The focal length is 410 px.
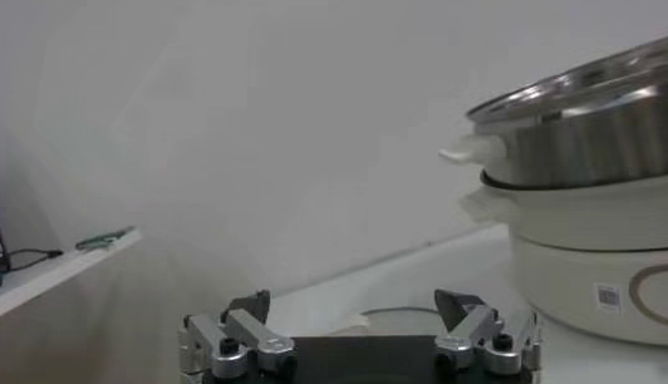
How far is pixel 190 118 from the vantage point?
2.397ft

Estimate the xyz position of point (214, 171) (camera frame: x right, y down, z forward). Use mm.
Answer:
(-216, -37, 744)

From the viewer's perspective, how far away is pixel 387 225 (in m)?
0.739

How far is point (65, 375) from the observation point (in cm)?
84.2

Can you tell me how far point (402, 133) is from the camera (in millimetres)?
707

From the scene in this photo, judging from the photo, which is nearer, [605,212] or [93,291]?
[605,212]

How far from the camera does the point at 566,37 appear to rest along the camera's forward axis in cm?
65.9

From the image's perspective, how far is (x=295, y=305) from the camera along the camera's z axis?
0.683 m

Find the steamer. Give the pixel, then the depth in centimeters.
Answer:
(629, 129), 28.3 centimeters

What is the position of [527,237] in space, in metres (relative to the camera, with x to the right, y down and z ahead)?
(0.182, 0.043, 0.387)

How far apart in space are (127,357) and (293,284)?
1.257 ft

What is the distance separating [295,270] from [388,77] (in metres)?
0.381

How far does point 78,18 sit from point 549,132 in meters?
0.772

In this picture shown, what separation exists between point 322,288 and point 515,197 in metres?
0.423

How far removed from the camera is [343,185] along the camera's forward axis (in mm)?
731

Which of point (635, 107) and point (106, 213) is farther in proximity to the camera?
point (106, 213)

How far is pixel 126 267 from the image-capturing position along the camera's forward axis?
79.1cm

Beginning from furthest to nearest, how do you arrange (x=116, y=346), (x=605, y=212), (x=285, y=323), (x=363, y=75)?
(x=116, y=346)
(x=363, y=75)
(x=285, y=323)
(x=605, y=212)
